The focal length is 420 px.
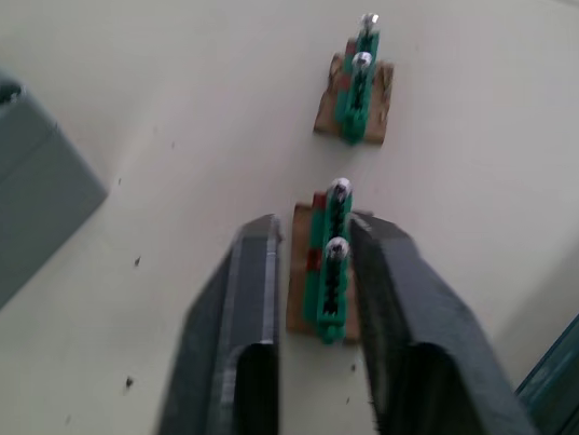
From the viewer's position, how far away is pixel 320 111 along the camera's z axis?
16.3cm

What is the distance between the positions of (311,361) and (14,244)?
9.9 centimetres

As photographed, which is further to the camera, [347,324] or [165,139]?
[165,139]

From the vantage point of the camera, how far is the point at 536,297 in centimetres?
12.9

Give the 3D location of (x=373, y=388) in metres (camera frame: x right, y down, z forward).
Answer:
(0.015, 0.031, 0.077)

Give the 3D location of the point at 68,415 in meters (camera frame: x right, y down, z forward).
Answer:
(-0.067, 0.059, 0.127)

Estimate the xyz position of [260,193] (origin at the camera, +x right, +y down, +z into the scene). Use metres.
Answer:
(-0.011, -0.009, 0.152)

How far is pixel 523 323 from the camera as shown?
12.6cm

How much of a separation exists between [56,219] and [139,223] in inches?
1.06

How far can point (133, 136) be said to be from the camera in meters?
0.165

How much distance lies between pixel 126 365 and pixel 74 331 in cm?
2.2

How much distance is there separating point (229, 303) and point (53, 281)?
0.343 feet

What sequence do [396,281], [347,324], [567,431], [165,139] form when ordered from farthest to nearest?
[165,139] → [347,324] → [567,431] → [396,281]

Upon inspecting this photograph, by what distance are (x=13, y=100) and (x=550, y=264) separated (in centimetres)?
16.3

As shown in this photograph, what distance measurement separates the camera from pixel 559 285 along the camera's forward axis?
0.427ft

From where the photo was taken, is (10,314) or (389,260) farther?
(10,314)

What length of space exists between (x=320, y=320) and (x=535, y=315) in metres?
0.066

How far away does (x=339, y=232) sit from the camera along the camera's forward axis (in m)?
0.130

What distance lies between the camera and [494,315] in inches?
5.05

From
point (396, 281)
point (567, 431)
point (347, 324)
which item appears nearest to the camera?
point (396, 281)

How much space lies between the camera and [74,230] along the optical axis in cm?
15.1

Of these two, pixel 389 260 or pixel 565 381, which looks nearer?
pixel 389 260

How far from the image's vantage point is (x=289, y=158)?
156mm
